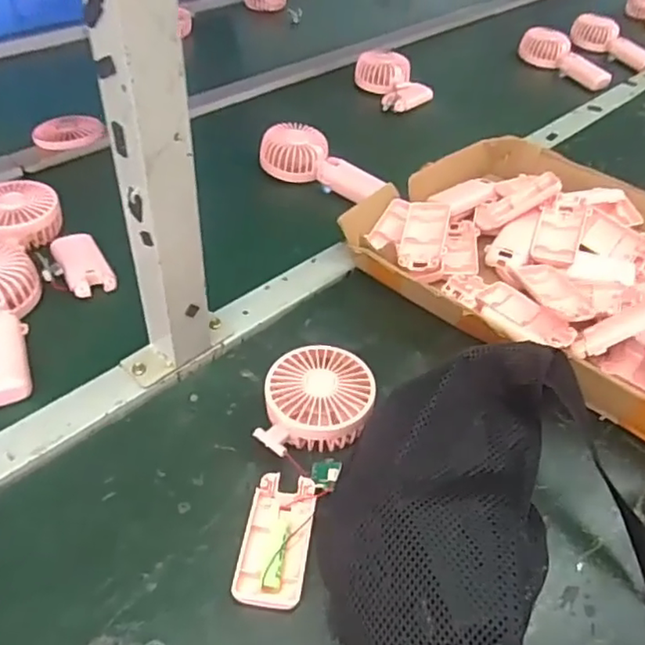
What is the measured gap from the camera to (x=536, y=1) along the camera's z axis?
1.56 m

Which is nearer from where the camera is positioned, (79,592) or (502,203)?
(79,592)

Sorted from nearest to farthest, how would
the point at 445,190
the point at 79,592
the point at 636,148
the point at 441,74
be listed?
the point at 79,592
the point at 445,190
the point at 636,148
the point at 441,74

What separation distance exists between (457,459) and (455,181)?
1.402 feet

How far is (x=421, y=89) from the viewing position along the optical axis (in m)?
1.01

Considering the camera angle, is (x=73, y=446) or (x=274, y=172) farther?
(x=274, y=172)

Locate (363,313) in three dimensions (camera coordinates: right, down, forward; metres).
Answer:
(0.042, -0.009, 0.614)

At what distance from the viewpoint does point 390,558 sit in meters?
0.36

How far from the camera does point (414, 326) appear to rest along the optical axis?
0.61 meters

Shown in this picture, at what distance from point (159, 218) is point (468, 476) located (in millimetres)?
279

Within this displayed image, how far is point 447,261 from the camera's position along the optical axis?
68.1cm

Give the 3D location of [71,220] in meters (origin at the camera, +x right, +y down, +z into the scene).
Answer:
(-0.330, -0.134, 0.798)

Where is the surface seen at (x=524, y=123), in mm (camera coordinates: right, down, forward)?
(327, -322, 981)

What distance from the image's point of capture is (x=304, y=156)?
2.588ft

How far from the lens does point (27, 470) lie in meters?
0.47

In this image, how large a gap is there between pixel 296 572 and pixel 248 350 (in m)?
0.23

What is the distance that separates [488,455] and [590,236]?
381 millimetres

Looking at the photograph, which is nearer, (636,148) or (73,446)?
(73,446)

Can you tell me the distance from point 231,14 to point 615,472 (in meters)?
1.27

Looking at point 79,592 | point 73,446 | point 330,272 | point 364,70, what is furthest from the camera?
point 364,70

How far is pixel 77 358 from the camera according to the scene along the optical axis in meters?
0.60

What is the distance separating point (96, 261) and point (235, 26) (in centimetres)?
93.2

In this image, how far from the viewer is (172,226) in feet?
1.46
